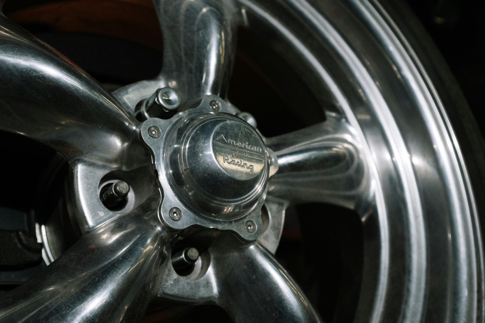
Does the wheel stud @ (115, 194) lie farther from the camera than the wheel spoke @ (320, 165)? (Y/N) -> N.
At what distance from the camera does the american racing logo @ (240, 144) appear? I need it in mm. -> Its depth is about 442 mm.
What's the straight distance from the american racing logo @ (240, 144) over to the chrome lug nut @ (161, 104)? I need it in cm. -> ~6.5 cm
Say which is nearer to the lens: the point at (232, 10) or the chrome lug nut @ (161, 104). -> The chrome lug nut @ (161, 104) is the nearer one.
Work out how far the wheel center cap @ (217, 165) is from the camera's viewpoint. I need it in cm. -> Somewhere near 42.8 cm.
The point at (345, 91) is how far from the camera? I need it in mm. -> The depth is 577 mm.
